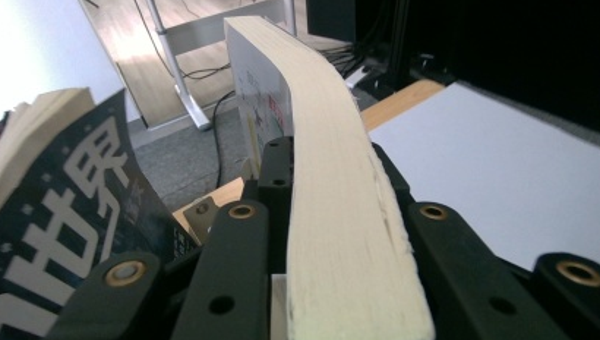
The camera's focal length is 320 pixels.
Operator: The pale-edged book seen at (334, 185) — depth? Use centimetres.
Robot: ~7.7 centimetres
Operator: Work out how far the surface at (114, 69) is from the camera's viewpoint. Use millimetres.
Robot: ~1467 millimetres
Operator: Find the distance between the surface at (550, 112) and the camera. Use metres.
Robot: ~1.190 metres
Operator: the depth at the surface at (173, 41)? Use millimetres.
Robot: ~1638 millimetres
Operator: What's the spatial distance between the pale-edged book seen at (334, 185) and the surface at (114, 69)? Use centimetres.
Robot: ~170.7 centimetres
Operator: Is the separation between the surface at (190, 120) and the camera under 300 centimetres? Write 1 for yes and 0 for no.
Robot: 1
